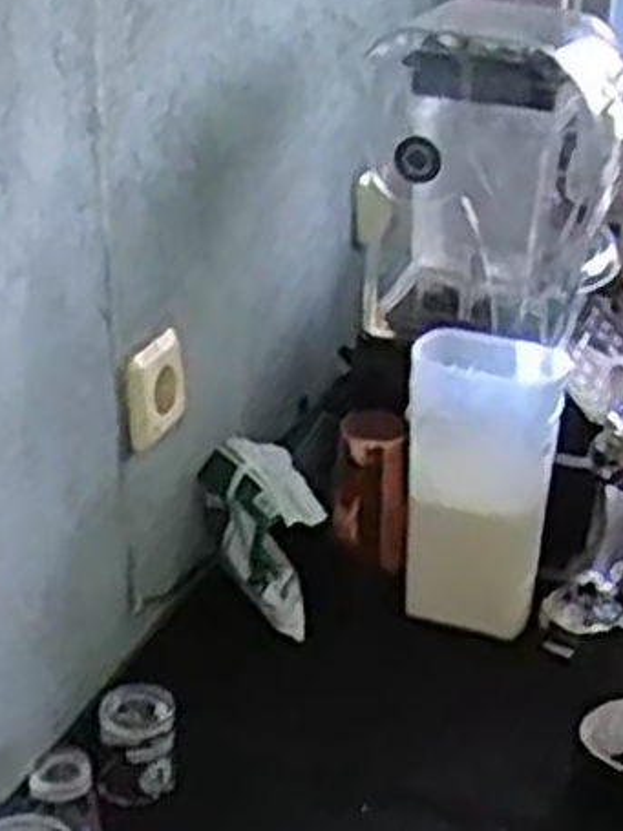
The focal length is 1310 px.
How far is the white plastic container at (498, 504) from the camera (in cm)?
109.0
